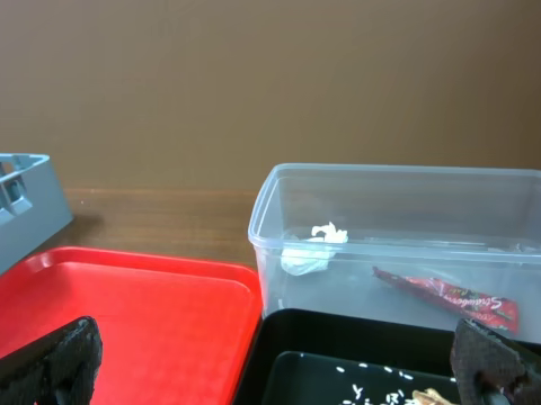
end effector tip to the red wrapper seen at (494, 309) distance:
27.9 centimeters
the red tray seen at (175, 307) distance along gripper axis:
22.1 centimeters
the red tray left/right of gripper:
Left
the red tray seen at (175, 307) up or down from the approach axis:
Down
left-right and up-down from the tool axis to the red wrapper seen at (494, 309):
Right 17.9 centimeters, down 13.5 centimeters
